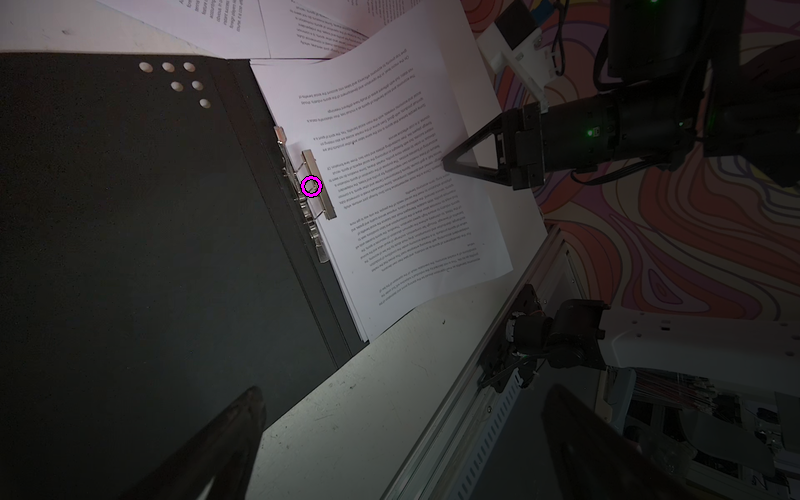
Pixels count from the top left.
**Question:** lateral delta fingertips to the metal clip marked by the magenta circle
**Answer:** Left 3.7 inches.

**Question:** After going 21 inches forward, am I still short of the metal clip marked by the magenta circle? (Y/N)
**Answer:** N.

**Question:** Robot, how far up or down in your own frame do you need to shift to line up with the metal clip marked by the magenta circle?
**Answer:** Up 0.2 inches.

